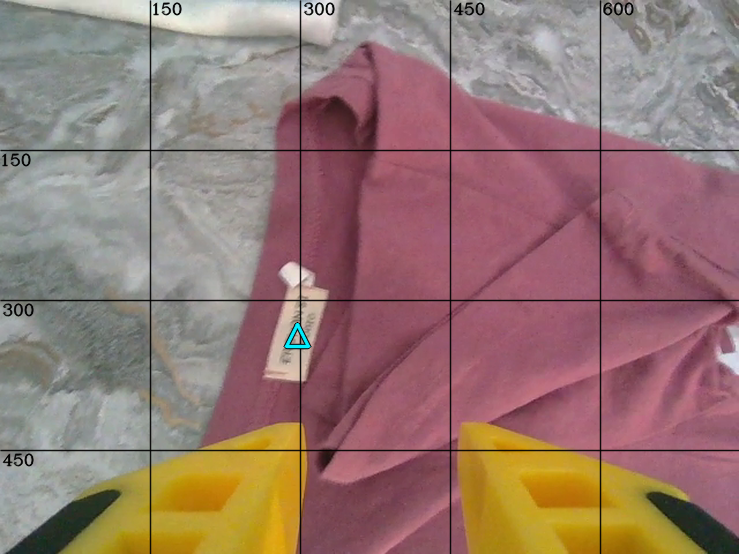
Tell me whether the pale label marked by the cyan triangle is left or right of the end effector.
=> Left.
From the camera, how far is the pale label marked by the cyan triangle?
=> 190 mm.
